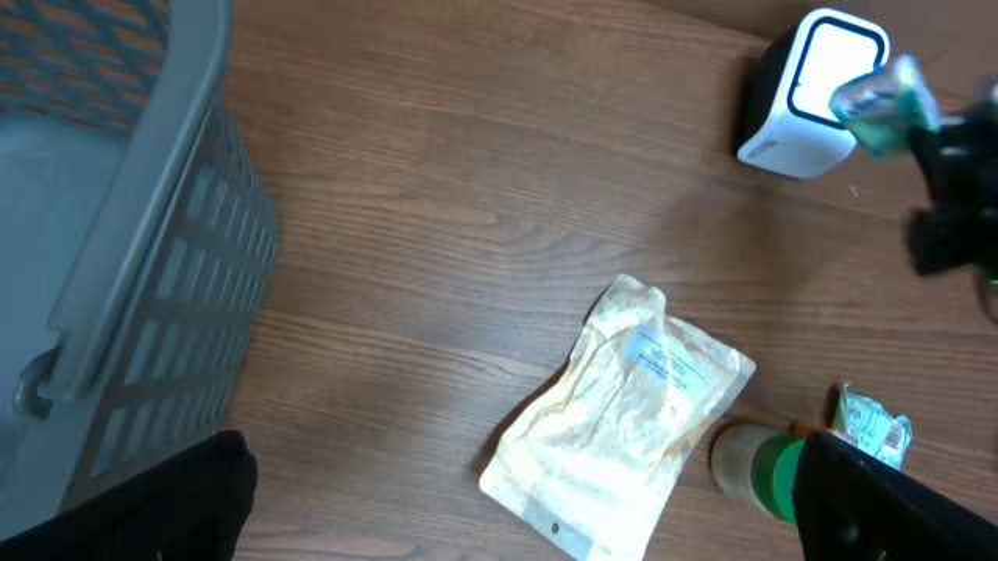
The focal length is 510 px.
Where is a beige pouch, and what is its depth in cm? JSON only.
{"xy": [587, 462], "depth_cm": 41.0}
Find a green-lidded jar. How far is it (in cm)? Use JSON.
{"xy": [757, 452], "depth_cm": 38.5}
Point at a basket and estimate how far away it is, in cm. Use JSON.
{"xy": [141, 217], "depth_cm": 15.7}
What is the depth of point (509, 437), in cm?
40.5
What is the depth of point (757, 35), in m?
0.52
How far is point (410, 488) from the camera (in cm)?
41.4
